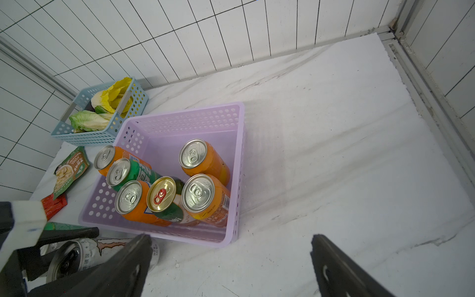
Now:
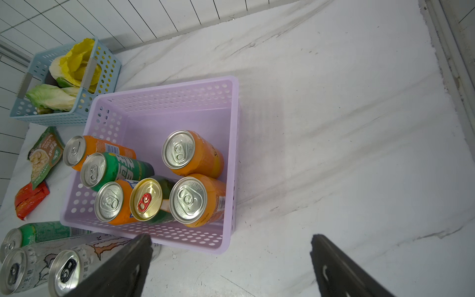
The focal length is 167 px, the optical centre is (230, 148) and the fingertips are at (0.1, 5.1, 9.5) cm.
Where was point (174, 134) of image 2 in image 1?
[190, 142]
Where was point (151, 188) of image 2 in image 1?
[166, 185]
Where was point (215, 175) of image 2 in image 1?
[222, 181]
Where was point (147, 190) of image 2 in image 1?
[163, 186]
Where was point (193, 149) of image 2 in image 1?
[205, 153]
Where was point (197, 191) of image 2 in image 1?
[206, 186]
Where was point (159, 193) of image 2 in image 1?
[173, 189]
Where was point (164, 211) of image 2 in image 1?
[175, 204]
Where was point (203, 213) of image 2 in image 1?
[210, 204]
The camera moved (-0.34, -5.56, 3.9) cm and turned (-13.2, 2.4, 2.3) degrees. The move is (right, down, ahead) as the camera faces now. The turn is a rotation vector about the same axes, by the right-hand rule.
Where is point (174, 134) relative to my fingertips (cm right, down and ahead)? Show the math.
Same point in image 1: (190, 142)
Lens distortion: small
Without the rotation = (190, 142) rotated by (13.2, -2.4, -2.3) degrees = (180, 104)
Disparity in y = 104 - 134 = -30 px
Pixels from centre = 104 - 148 = -44 px
Depth = (focal length × move down - pixels from centre × move ahead) / disparity = (167 × (-5.56) - (-44) × 3.9) / (-30) = (-928.52 - (-171.6)) / (-30) = -756.92 / (-30) = 25.2 cm
Right of the camera = (x - centre x) × depth / focal length = (174 - 230) × 25.2 / 167 = -8.5 cm
Down from the camera = (y - centre y) × depth / focal length = (134 - 148) × 25.2 / 167 = -2.1 cm
From the fingertips = (right, down, depth) - fingertips = (-8.5, -2.1, 25.2) - (0.1, 5.1, 9.5) = (-8.6, -7.2, 15.7) cm
Would closing now pinch that exact spot? no
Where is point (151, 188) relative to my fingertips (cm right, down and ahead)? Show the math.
Same point in image 1: (166, 185)
Lens distortion: small
Without the rotation = (166, 185) rotated by (13.2, -2.4, -2.3) degrees = (160, 149)
Disparity in y = 149 - 188 = -39 px
Pixels from centre = 149 - 148 = 1 px
Depth = (focal length × move down - pixels from centre × move ahead) / disparity = (167 × (-5.56) - 1 × 3.9) / (-39) = (-928.52 - 3.9) / (-39) = -932.42 / (-39) = 23.9 cm
Right of the camera ≈ -11.4 cm
Down from the camera ≈ 5.4 cm
From the fingertips = (right, down, depth) - fingertips = (-11.4, 5.4, 23.9) - (0.1, 5.1, 9.5) = (-11.5, 0.3, 14.4) cm
Would closing now pinch that exact spot? no
